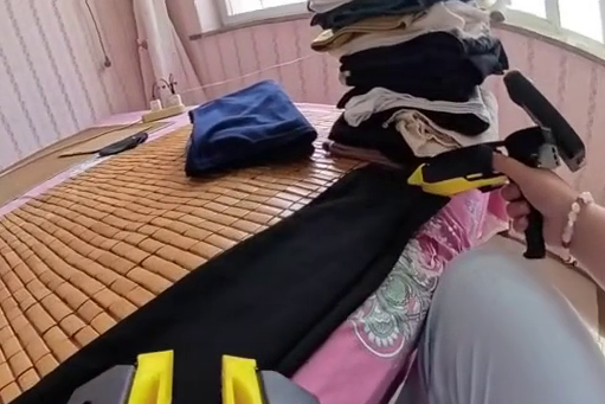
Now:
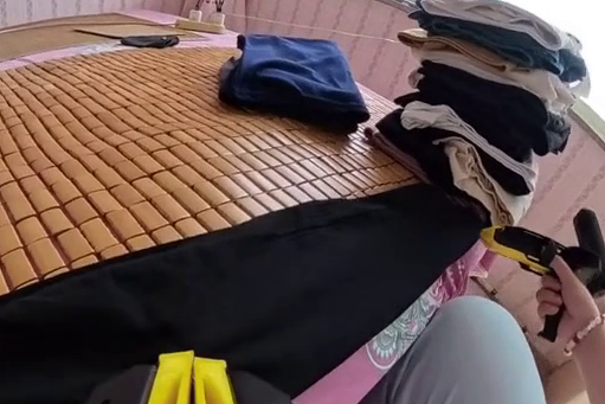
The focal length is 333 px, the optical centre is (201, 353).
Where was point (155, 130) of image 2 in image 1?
[139, 224]
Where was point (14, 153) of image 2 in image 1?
[33, 280]
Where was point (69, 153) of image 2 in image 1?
[74, 267]
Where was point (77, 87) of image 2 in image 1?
[71, 208]
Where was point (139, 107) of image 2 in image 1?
[123, 208]
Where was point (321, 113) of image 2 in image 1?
[275, 150]
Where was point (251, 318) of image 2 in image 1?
[231, 350]
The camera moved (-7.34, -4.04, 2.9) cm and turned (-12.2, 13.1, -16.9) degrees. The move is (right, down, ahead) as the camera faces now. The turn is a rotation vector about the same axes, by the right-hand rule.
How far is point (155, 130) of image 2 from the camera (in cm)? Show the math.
In image 1: (139, 224)
Lens distortion: too large to triangulate
Depth by eye ~ 45.7 cm
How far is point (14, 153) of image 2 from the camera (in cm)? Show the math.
In image 1: (33, 280)
Lens distortion: too large to triangulate
Depth by eye ~ 40.4 cm
